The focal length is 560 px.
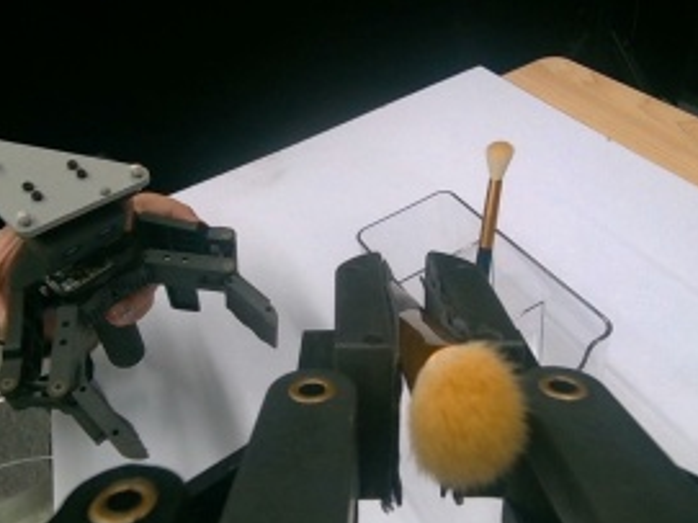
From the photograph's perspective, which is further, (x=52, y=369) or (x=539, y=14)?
(x=539, y=14)

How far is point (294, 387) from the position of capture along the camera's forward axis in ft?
0.235

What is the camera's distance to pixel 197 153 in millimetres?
1004

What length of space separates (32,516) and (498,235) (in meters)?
0.373

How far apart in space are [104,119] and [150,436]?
0.676 meters

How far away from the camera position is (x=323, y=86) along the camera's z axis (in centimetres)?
107.8

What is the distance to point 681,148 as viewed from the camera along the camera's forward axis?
1.604ft

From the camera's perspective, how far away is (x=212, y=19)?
3.000 ft

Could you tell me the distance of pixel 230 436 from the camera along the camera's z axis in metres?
0.351

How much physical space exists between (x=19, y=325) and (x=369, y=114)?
42.4cm

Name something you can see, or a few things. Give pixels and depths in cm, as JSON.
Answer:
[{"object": "box", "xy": [565, 297], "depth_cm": 25.1}, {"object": "leaning brush", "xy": [493, 199], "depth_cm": 27.6}]

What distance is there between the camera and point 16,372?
25.4 cm

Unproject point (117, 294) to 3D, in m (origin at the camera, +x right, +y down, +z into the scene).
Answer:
(-0.127, 0.018, 0.307)

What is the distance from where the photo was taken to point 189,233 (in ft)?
1.027

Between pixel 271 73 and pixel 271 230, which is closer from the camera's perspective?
pixel 271 230

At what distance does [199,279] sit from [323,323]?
0.123 meters

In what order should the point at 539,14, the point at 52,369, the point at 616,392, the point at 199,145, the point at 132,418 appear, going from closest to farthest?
the point at 52,369 → the point at 616,392 → the point at 132,418 → the point at 199,145 → the point at 539,14

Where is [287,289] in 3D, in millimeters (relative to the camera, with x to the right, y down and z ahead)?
(-48, 22, 435)
